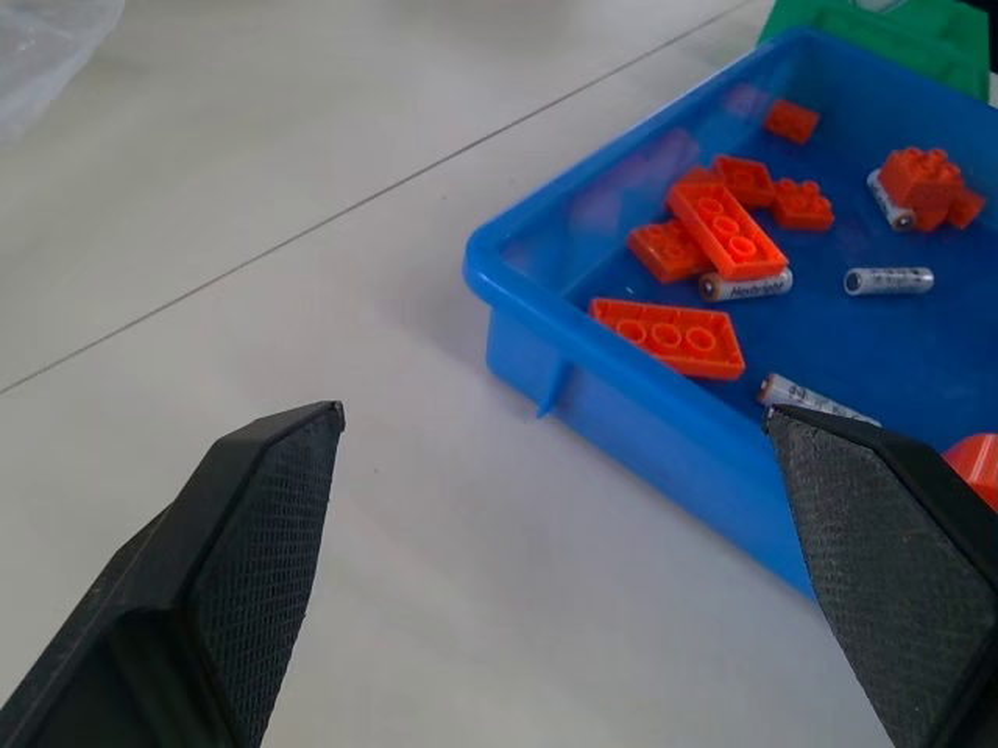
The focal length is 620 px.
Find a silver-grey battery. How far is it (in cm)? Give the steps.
Location: (864, 281)
Opposite edges: (844, 282), (933, 282)
Apparent size = 933 - 844 = 89 px
True size ~ 4.5 cm
Distance = focal length * true size / apparent size = 620 * 4.5 / 89 = 31.3 cm
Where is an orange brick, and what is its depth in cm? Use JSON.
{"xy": [666, 250], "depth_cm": 28.3}
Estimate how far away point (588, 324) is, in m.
0.184
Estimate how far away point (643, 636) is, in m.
0.190
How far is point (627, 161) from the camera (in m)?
0.258
